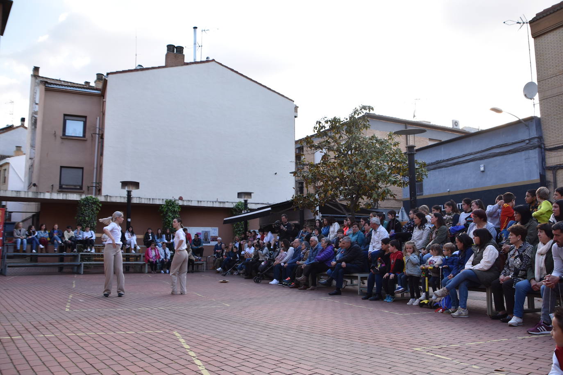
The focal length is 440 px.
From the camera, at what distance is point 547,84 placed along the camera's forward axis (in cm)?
2162

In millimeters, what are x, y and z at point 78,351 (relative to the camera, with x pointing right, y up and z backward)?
(-2457, -1981, -5324)

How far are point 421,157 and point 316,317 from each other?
23.2 meters

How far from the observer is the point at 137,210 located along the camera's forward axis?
24.9 m

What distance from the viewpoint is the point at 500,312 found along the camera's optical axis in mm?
7867

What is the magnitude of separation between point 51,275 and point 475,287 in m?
15.3

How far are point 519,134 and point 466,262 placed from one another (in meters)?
16.7

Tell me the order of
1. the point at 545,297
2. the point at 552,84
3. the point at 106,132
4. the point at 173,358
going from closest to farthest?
the point at 173,358
the point at 545,297
the point at 552,84
the point at 106,132

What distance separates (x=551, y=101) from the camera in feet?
70.1

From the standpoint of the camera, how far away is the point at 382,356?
5.30 m

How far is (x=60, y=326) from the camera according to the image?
6.79 m

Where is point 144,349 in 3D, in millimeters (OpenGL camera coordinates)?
(-1726, -2030, -5523)

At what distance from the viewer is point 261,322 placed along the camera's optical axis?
24.6ft

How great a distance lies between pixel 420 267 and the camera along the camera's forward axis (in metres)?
9.83

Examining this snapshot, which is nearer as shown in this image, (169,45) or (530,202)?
(530,202)

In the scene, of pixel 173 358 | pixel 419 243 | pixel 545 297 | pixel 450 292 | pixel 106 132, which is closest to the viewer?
pixel 173 358

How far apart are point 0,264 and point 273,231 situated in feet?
39.4

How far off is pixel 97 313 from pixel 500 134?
2217cm

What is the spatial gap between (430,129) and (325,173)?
93.7 feet

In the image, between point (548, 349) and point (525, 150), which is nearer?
point (548, 349)

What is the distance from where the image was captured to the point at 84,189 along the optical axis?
96.8 feet

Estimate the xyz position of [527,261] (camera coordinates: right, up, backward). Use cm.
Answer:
(414, -125, -741)

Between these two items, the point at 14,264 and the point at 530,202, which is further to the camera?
the point at 14,264
